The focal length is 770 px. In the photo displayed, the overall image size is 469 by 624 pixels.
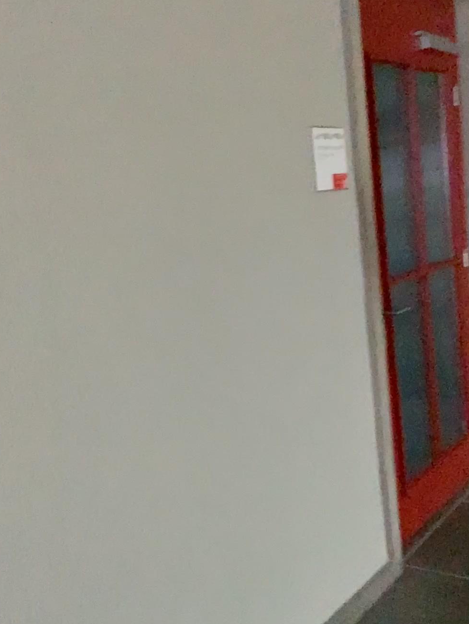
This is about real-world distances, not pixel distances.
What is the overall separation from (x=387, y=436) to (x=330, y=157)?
1.09 metres

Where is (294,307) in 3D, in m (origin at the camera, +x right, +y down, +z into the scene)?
(0.19, -0.01, 2.43)

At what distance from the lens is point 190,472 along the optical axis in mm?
2028

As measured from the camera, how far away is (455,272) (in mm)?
3711

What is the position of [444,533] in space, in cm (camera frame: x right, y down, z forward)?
(89, 94, 319)

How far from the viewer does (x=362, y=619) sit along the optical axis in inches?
104

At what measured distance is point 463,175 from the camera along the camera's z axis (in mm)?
3683

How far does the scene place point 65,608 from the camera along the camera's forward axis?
1689 millimetres

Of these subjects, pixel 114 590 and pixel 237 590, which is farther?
pixel 237 590

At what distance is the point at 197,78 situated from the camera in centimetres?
205

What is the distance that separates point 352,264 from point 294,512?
0.88 meters

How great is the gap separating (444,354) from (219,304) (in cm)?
200

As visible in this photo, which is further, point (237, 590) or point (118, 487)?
point (237, 590)

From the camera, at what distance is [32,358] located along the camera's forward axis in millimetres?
1621

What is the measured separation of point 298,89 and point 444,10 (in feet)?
4.89

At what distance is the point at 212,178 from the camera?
2.10 m

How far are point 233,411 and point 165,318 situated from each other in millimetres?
391

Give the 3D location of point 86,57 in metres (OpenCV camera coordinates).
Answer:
(-0.33, -0.57, 1.74)

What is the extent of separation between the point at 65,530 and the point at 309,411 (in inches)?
40.0

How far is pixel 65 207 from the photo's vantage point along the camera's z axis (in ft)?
5.55
